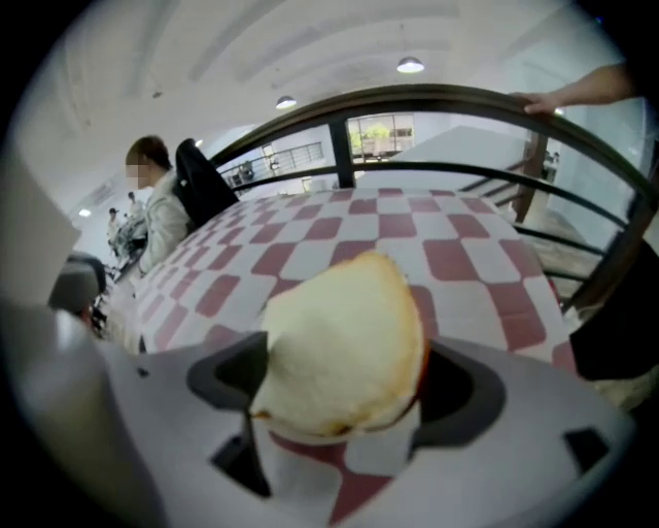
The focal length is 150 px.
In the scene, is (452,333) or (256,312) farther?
(256,312)

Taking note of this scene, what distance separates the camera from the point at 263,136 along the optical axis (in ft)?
1.566

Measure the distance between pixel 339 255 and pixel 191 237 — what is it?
0.603 m

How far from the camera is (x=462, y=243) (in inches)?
7.60

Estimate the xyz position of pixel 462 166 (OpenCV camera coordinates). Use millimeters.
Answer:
(381, -274, 332)

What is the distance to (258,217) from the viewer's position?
0.423 meters

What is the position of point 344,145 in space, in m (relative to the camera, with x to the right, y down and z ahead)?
(0.038, -0.366, 0.431)

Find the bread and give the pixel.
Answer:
(345, 345)

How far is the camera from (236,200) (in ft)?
2.293

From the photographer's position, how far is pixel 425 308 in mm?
142

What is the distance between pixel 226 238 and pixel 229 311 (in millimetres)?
262

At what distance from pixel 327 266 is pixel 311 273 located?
0.081 ft

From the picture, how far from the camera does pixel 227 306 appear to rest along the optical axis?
191 millimetres

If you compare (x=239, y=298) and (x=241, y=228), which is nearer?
(x=239, y=298)

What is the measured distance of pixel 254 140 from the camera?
0.500 meters

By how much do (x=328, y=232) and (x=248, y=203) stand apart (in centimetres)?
49.1

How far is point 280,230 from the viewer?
0.324 meters

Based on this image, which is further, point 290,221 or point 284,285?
point 290,221
